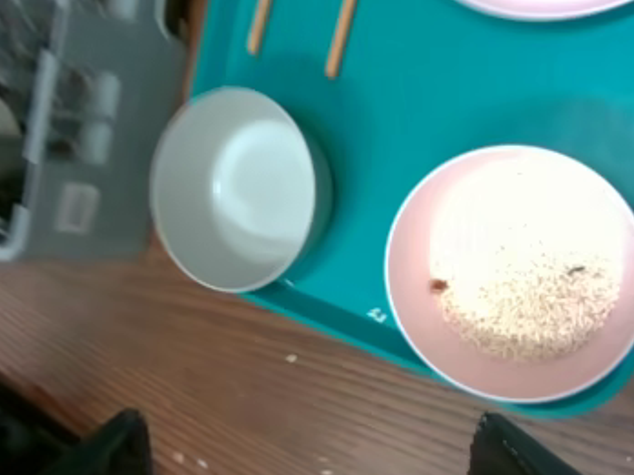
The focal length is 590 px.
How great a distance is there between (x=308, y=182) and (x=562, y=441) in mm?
201

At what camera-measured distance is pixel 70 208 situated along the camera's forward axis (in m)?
0.381

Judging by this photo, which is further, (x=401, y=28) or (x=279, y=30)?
(x=279, y=30)

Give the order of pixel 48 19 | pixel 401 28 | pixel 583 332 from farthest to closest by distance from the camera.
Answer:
pixel 48 19, pixel 401 28, pixel 583 332

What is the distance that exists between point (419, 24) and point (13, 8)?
356mm

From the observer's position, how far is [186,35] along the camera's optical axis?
422mm

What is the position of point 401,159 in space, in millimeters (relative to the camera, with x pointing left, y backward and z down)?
(-49, -345, -46)

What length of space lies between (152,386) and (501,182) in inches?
11.91

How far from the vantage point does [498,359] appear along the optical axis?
305 mm

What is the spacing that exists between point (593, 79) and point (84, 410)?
445mm

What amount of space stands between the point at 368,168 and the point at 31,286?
33.6 centimetres

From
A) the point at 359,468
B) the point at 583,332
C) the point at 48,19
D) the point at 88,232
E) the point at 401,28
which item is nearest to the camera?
the point at 583,332

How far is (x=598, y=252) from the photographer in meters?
0.283

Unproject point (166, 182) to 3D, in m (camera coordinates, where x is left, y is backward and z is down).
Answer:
(0.097, -0.381, -0.036)

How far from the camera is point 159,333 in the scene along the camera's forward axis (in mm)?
446

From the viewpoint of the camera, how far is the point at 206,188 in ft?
1.316

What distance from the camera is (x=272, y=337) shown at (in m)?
0.396

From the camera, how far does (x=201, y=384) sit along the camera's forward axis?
1.404ft

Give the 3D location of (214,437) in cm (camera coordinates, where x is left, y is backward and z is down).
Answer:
(7.4, -42.5, 14.3)

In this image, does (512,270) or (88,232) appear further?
(88,232)

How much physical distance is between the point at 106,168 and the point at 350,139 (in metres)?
0.167

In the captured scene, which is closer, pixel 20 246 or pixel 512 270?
pixel 512 270

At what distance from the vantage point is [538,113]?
12.15 inches
